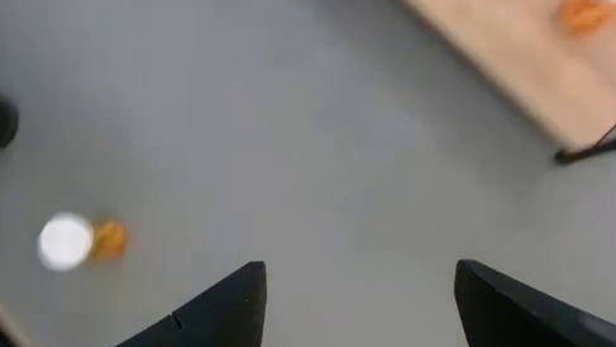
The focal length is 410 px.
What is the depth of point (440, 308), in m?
0.388
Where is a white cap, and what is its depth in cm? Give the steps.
Pixel: (65, 236)
Endpoints: (65, 213), (65, 270)
Span in pixels = 270 - 213 = 57 px
True span ~ 5.1 cm
Depth = focal length * true span / span in pixels = 410 * 5.1 / 57 = 36.7 cm
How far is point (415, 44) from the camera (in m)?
0.395
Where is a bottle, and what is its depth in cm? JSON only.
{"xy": [593, 10], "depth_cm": 32.0}
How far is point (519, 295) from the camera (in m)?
0.082
